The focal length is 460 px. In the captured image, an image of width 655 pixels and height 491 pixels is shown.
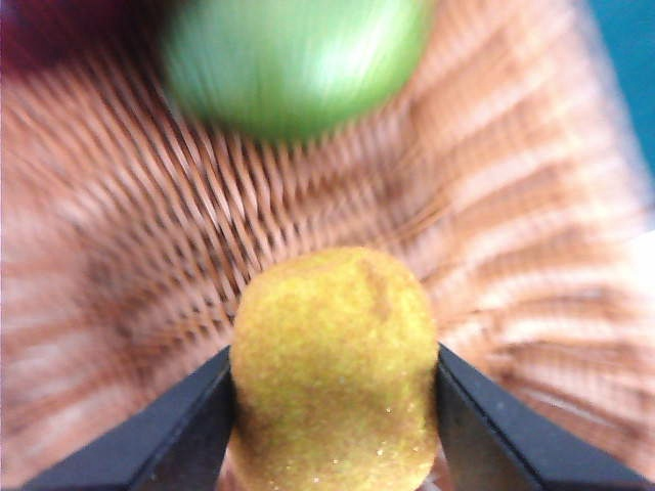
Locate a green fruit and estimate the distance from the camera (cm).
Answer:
(291, 60), 13.4 cm

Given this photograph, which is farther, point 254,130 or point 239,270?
point 239,270

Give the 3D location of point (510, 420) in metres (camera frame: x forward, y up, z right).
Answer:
(0.082, -0.031, 0.031)

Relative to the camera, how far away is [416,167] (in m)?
0.186

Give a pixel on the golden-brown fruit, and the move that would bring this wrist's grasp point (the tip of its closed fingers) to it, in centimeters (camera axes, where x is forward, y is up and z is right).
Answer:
(334, 368), offset (-2.3, 0.3, -0.1)

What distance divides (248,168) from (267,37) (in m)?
0.061

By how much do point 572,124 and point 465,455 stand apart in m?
0.097

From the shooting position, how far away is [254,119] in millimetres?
145

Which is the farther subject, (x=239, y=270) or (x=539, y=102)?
(x=239, y=270)

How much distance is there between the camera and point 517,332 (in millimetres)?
177

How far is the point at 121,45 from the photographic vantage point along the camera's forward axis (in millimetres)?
166

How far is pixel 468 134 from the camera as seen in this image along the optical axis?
0.159m

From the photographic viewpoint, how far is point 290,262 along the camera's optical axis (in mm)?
122

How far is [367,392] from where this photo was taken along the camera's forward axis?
3.92 inches

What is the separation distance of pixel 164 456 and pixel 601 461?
0.070 m

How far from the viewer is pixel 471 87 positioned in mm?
151

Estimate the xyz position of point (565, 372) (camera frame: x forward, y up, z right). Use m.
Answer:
(0.162, -0.044, 0.080)

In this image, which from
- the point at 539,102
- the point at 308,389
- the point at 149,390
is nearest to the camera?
the point at 308,389

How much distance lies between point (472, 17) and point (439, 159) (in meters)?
0.049
